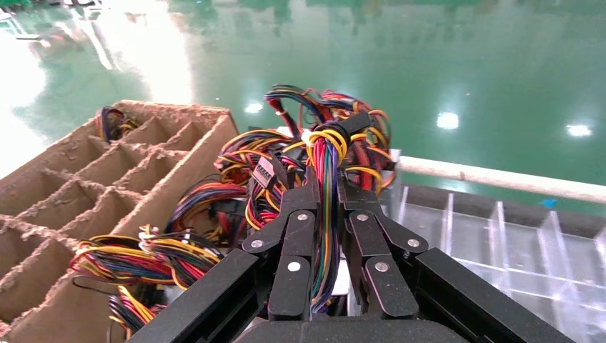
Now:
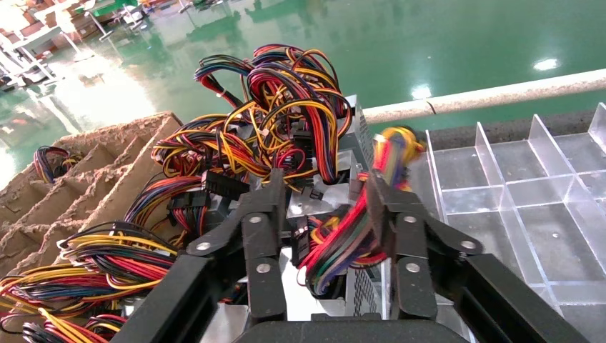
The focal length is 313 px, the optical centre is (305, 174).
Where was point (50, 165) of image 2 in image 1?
[108, 125]
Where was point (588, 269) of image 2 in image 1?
out of view
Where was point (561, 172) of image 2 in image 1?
[559, 273]
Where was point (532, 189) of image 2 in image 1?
[529, 279]
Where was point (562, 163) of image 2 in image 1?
[563, 263]
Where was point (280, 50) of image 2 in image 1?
[348, 101]
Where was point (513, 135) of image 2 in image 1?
[527, 220]
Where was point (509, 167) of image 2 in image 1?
[514, 249]
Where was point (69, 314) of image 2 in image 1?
[126, 286]
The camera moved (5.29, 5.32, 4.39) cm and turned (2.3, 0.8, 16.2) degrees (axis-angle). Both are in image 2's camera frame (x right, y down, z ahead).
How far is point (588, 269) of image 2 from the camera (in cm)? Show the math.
Match in image 1: out of view, so can't triangulate
Depth by eye ≈ 33.5 cm
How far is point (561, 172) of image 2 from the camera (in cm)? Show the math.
Match in image 1: (559, 273)
Lens distortion: small
With the camera's turn undone = (559, 273) rotated by (-2.3, -0.8, -16.2) degrees = (573, 211)
Parallax in y = 211 - 172 = 39 px
Pixels from centre = 211 - 174 = 37 px
Depth = (focal length * move down - pixels from centre * move ahead) / parallax = (313 * 5.32 - 37 * 4.39) / 39 = (1665.16 - 162.43) / 39 = 1502.73 / 39 = 38.5 cm
